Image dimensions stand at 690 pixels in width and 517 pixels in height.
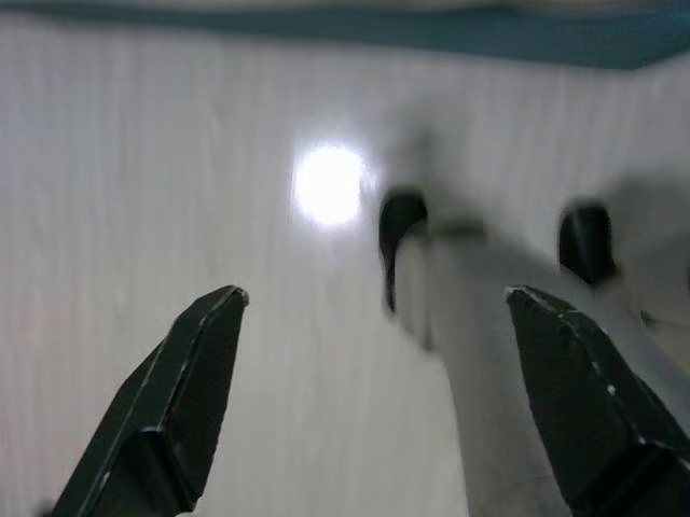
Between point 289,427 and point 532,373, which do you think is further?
point 289,427

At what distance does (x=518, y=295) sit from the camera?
11.0 centimetres

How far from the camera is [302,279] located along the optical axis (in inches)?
27.08

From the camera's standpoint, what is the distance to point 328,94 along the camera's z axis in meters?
0.620

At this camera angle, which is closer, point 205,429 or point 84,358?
point 205,429

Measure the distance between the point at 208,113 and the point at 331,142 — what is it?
0.604 feet

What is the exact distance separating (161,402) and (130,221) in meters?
0.693

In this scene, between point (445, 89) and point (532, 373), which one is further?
point (445, 89)

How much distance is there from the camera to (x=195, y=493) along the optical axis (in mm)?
78

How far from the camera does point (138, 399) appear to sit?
0.231 feet

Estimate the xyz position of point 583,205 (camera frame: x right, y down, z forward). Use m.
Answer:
(0.337, -0.076, 0.636)

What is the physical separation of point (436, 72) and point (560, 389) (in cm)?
60.2

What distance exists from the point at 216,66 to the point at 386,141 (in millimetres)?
265

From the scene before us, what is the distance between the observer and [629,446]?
0.067 m

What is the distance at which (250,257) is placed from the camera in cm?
68.2

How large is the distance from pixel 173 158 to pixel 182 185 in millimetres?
42

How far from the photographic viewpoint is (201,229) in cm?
67.7

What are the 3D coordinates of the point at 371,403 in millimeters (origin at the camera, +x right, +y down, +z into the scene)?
(33, 245, 736)

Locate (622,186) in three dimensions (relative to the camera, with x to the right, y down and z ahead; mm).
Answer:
(393, -102, 634)

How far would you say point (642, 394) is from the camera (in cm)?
7.3

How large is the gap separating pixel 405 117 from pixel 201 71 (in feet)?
0.982
